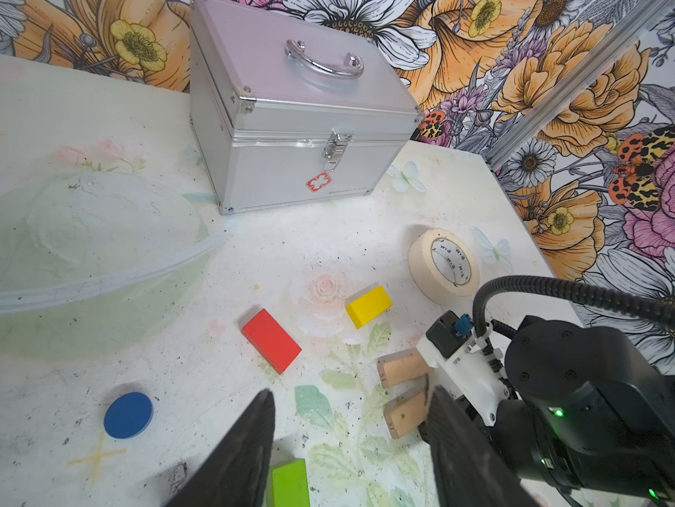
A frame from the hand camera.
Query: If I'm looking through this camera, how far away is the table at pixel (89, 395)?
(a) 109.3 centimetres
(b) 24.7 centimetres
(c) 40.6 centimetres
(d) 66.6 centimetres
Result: (b)
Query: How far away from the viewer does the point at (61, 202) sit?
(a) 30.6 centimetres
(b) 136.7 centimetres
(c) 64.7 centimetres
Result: (a)
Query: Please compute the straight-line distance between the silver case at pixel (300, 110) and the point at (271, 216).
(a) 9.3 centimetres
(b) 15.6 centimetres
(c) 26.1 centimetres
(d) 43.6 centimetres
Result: (b)
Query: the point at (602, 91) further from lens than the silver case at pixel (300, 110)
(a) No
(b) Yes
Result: (b)
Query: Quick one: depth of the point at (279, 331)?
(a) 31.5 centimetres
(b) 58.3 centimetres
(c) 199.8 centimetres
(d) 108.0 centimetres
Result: (a)
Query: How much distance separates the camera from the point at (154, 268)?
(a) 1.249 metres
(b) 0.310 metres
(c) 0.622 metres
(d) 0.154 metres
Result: (b)
